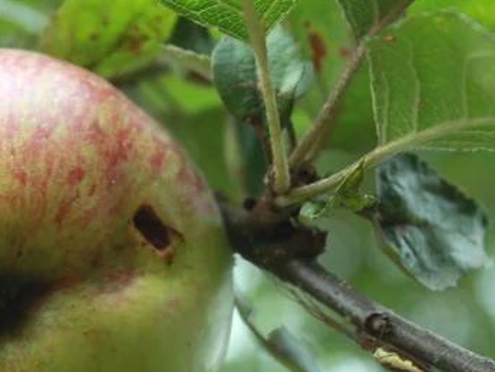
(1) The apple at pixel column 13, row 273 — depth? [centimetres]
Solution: Roughly 23.4 centimetres.
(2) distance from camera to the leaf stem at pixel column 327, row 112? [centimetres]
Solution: It's 23.4 centimetres away.
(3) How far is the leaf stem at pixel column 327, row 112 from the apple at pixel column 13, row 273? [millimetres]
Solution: Somewhere around 53 millimetres.
